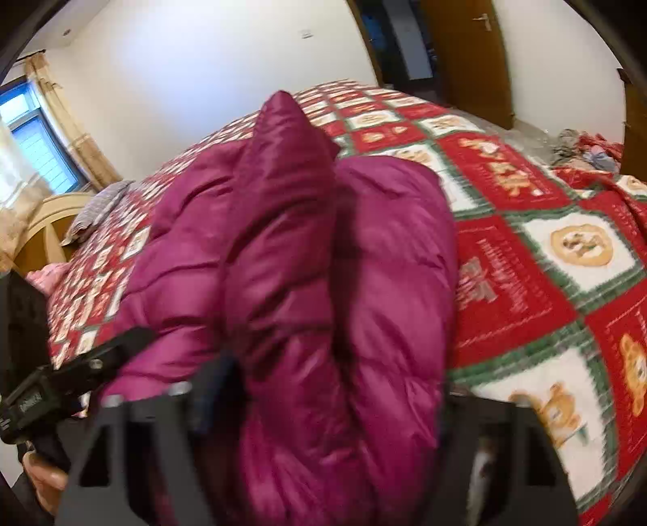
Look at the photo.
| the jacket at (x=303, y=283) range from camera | 8.3 centimeters |
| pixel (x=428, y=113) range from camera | 30.1 centimeters |
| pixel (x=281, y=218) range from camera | 8.5 centimeters |
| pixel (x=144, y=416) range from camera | 5.4 centimeters |
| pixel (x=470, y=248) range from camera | 13.3 centimeters |
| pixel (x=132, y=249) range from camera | 38.6 centimeters |
